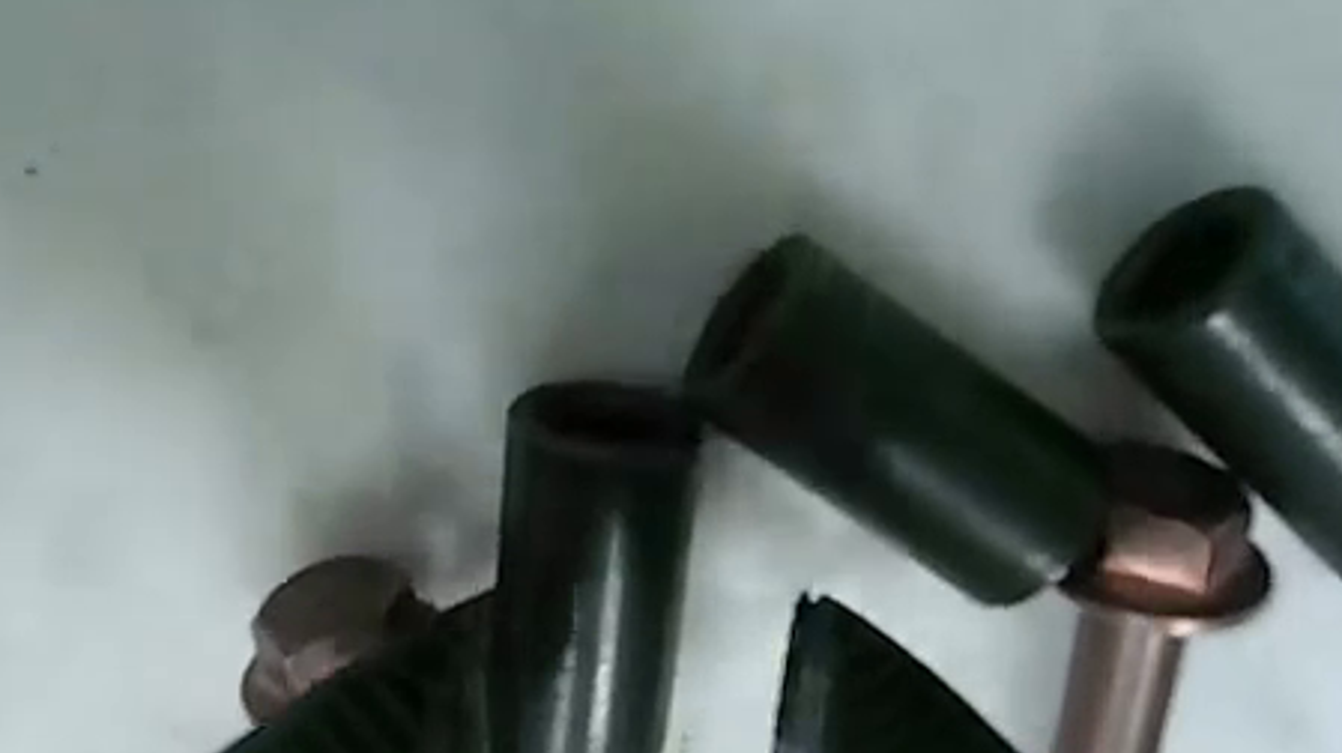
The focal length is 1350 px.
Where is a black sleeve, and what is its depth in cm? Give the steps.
Position in the image: (602, 614)
Endpoints: (499, 572), (683, 594)
Apparent size = sqrt((683 - 499)**2 + (594 - 572)**2) = 185 px
True size ~ 1.8 cm
Depth = focal length * true size / apparent size = 1350 * 1.8 / 185 = 13.1 cm
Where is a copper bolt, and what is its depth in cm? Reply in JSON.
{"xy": [1137, 649], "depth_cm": 13.9}
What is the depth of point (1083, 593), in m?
0.136
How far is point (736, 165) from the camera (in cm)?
12.8
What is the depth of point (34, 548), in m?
0.139
